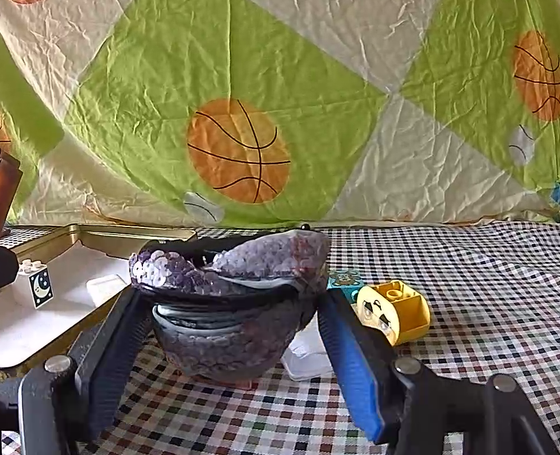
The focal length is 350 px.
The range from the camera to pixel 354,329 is 3.8 inches.
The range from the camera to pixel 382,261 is 17.2 inches.
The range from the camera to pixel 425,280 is 14.6 inches.
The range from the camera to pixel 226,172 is 20.6 inches.
